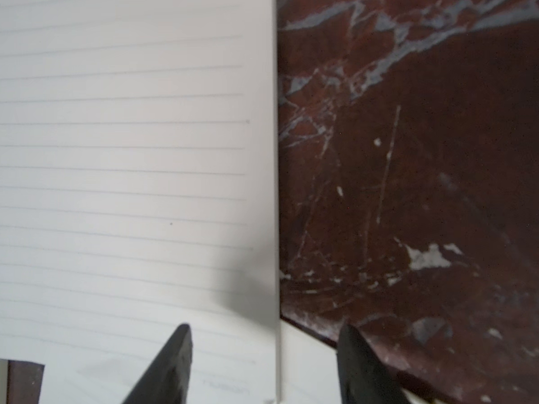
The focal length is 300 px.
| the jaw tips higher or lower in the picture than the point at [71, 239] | lower |
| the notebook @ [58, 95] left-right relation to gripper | left |
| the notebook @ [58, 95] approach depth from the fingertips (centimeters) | 5.1 |
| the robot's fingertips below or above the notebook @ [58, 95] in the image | below |
